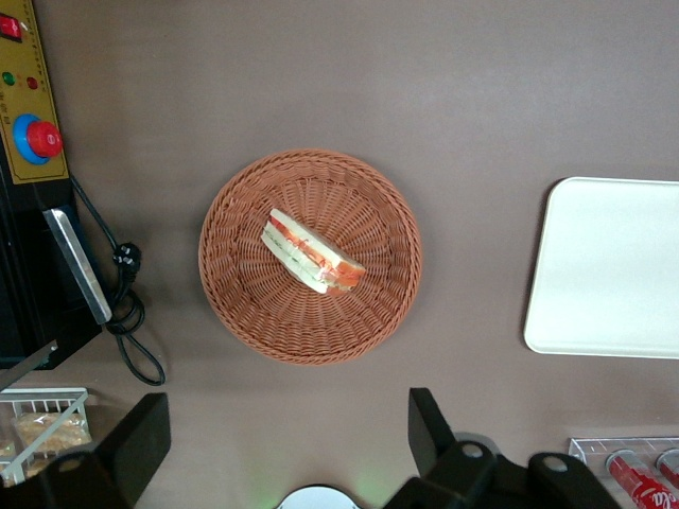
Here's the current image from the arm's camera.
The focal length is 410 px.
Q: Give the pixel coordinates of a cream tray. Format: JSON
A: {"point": [610, 266]}
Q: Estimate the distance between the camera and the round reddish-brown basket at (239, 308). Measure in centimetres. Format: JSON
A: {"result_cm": 57.5}
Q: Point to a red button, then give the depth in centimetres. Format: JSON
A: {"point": [32, 127], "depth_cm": 45.8}
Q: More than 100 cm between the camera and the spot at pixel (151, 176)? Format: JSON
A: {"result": false}
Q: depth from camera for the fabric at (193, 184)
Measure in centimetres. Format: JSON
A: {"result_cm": null}
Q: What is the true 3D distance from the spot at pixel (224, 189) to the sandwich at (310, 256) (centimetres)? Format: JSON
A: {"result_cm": 13.9}
